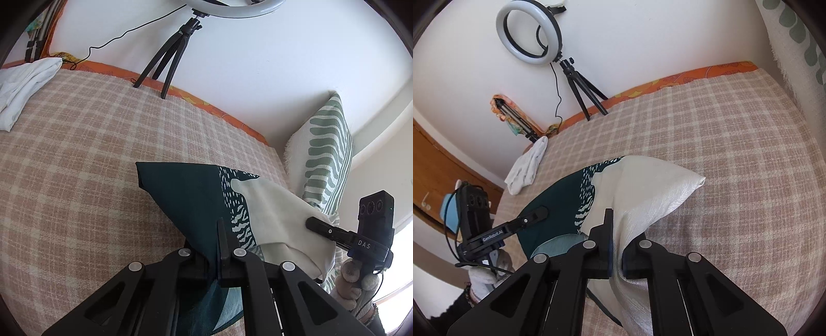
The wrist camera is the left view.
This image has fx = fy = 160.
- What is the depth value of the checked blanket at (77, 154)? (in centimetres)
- ~14.8 cm
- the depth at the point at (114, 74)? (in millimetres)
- ~270 mm
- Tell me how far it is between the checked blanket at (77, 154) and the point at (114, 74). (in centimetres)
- ~25.5 cm
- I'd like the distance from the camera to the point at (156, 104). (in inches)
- ~11.5 in
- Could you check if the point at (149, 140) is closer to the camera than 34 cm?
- yes
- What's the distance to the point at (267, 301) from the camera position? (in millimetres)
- ~44 mm
